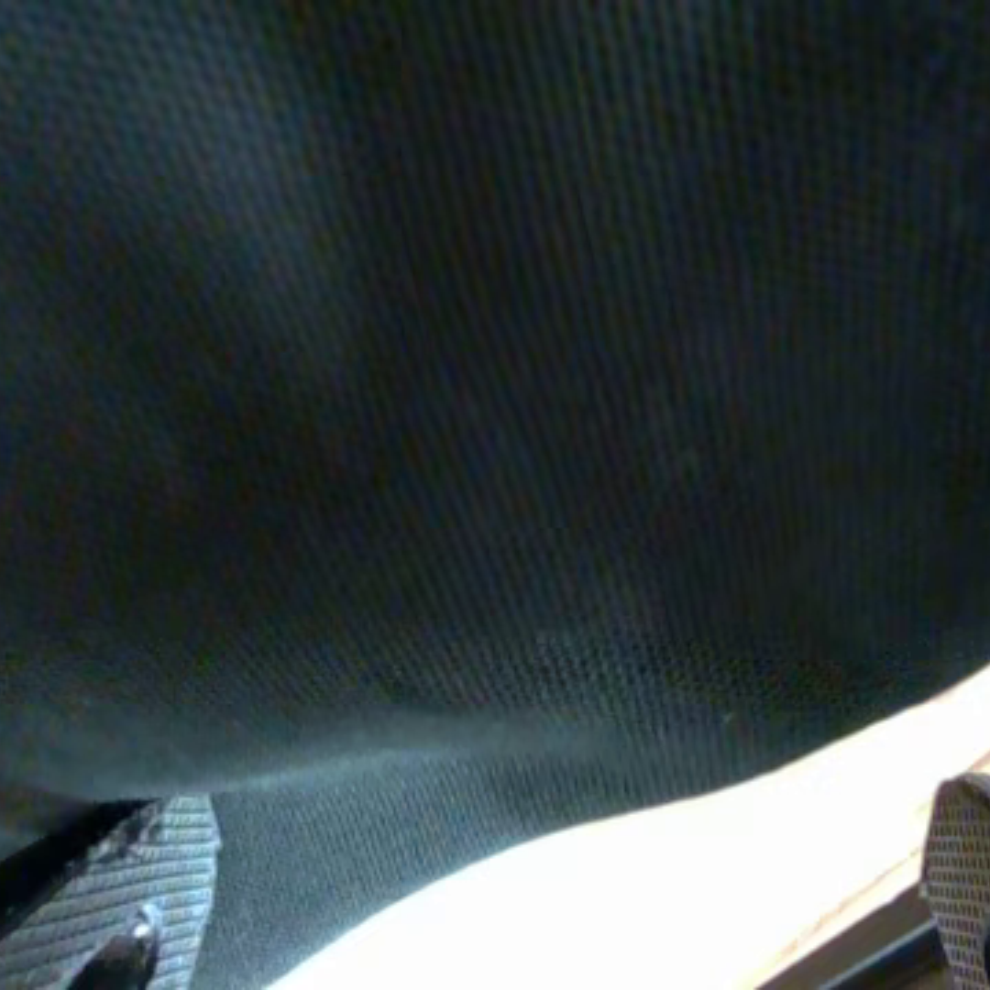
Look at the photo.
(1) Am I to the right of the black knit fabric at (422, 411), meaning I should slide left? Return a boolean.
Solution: true
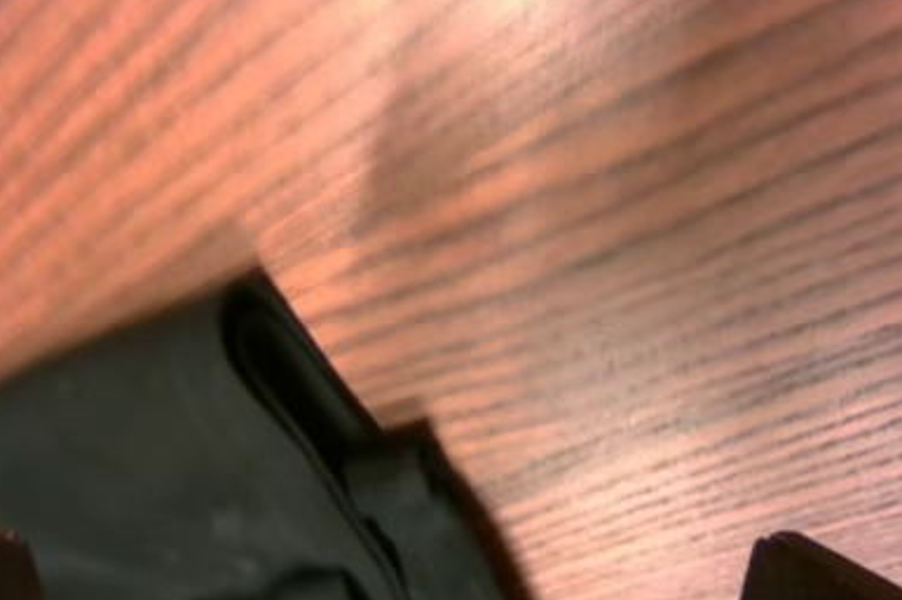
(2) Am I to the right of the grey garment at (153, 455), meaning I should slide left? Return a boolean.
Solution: true
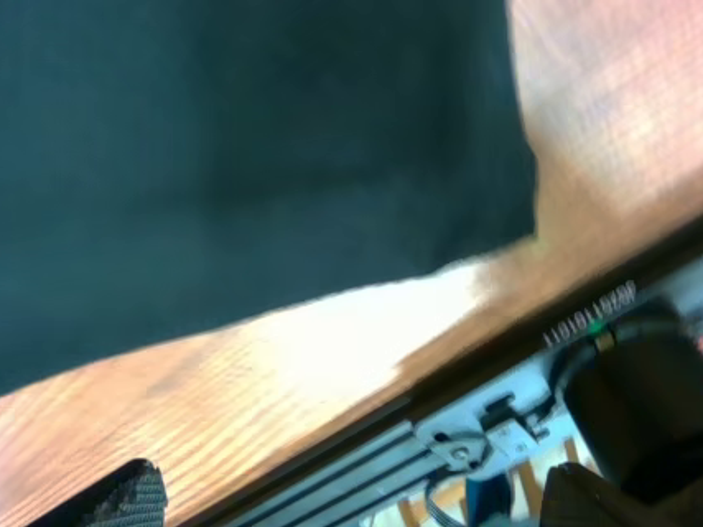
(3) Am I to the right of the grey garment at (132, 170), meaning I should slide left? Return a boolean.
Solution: true
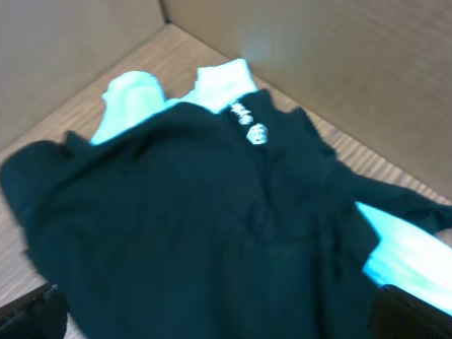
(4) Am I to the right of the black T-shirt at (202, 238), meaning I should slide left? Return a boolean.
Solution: true
